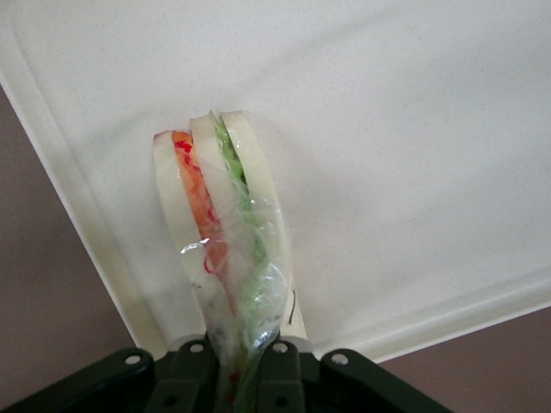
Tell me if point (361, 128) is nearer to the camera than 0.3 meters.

yes

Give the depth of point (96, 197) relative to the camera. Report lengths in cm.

19.4

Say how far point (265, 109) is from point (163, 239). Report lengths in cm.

9.1

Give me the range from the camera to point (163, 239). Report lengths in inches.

8.0

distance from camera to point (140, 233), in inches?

7.9

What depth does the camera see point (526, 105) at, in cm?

19.6

